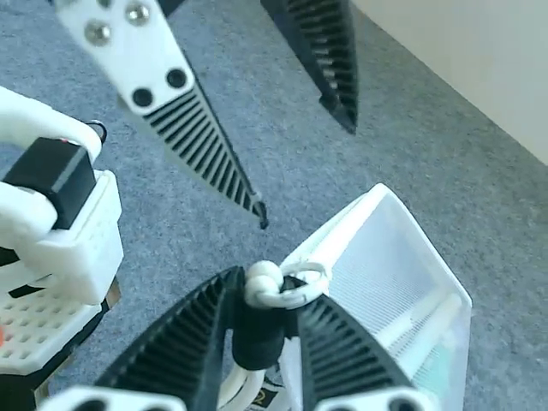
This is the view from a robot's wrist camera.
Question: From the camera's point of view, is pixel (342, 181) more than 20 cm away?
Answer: yes

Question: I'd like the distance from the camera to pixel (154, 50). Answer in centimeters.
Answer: That's 10.0 cm.

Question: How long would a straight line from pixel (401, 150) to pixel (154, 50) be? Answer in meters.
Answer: Around 0.378 m.

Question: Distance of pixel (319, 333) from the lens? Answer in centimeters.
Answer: I'd estimate 9.5 cm.

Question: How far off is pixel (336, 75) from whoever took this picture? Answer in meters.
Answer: Looks like 0.141 m.

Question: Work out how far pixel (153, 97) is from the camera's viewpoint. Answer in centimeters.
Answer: 10.7 cm, roughly.

